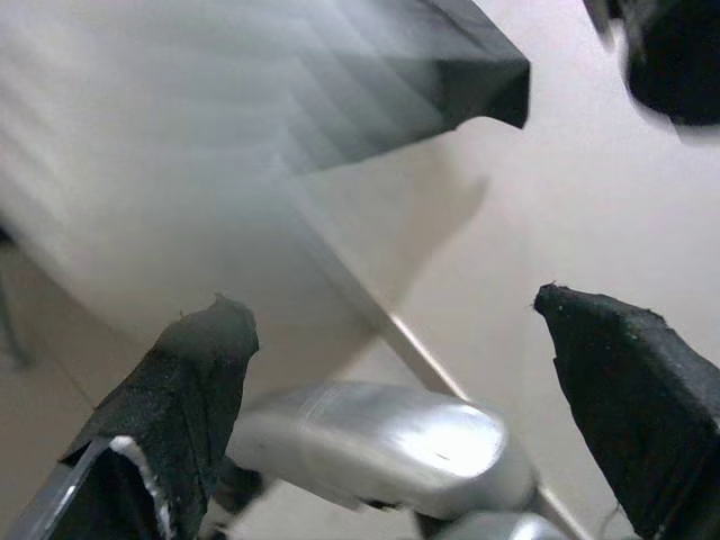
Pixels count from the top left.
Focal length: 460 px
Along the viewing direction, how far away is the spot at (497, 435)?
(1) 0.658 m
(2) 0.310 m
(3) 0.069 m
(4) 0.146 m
2
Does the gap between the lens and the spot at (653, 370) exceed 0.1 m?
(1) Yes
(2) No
2
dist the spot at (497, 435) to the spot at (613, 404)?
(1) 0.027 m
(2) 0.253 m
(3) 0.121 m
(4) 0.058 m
2
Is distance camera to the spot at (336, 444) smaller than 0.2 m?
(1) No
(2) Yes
1
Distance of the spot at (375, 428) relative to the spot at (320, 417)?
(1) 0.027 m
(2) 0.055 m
2
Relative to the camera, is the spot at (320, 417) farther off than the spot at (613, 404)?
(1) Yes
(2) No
1
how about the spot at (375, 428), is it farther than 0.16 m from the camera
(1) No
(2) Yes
2
